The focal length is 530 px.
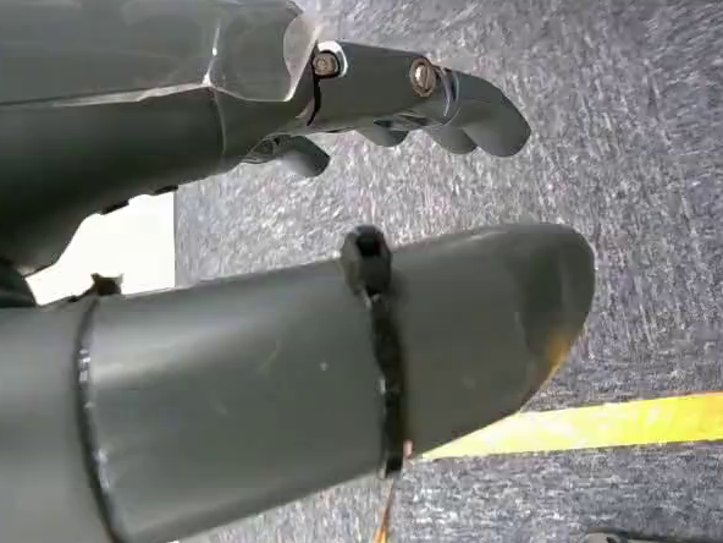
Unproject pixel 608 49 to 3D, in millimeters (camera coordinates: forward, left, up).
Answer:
(464, -226, 203)

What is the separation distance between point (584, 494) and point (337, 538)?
13.55 inches

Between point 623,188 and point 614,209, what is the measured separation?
0.064 feet

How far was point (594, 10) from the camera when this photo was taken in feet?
1.558

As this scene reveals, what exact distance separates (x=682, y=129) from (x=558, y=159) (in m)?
0.107

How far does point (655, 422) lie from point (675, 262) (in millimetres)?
136

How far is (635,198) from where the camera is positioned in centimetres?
44.3

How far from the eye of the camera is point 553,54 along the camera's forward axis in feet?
1.633

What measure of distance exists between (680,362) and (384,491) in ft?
1.194

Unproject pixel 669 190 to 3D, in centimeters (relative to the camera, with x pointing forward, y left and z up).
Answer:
(42.6, -26.1, 6.9)

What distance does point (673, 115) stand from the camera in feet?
1.395

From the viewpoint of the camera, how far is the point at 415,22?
0.616m

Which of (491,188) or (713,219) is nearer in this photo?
(713,219)

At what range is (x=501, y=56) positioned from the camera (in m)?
0.535

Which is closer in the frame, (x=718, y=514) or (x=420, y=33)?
(x=718, y=514)

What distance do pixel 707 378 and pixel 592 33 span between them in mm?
322

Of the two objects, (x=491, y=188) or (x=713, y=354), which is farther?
(x=491, y=188)

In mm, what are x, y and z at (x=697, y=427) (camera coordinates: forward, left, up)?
(402, -271, -126)

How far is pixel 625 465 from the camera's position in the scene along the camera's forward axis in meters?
0.438

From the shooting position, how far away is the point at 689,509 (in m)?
0.402

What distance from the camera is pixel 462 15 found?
0.575 meters
